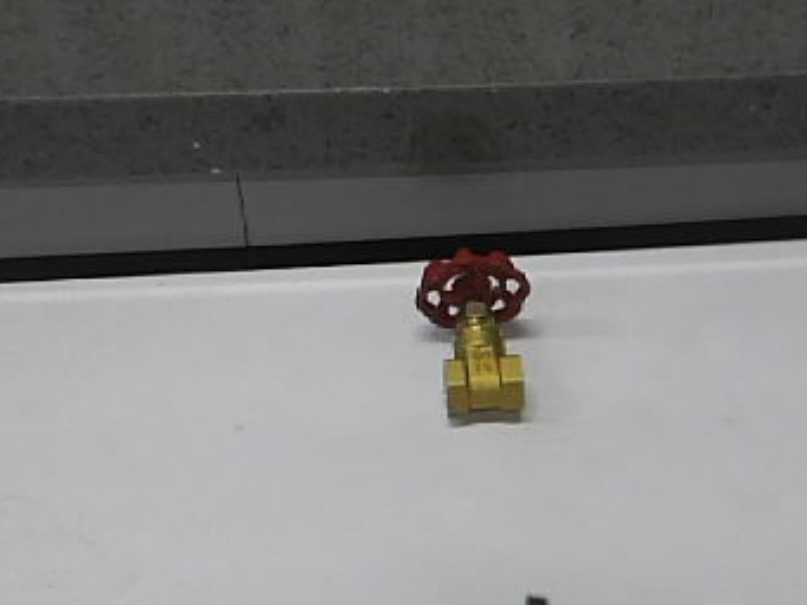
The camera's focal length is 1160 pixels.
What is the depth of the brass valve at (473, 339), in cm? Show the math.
Actual span ≈ 7.3 cm
Edges: (473, 254), (473, 412)
Span in the image = 412 − 254 = 158 px
Distance from the camera = focal length × actual span ÷ span in the image = 1160 × 7.3 ÷ 158 = 53.6 cm
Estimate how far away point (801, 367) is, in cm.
53.3
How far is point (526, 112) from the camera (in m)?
0.540
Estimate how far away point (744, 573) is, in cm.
44.5
